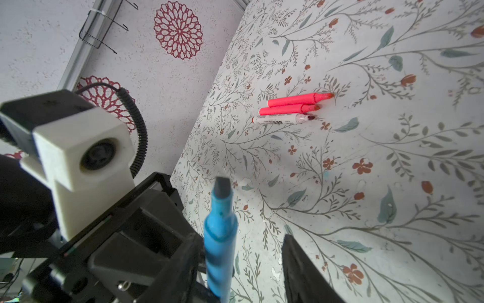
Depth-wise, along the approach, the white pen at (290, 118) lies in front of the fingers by 7.4 inches.
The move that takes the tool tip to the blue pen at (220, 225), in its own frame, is 0.3 inches to the left, 1.2 inches up and 0.6 inches back.
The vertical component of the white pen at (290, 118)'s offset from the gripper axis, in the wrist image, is 0.3 inches up.
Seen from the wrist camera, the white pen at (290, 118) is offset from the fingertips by 3.1 inches to the right.
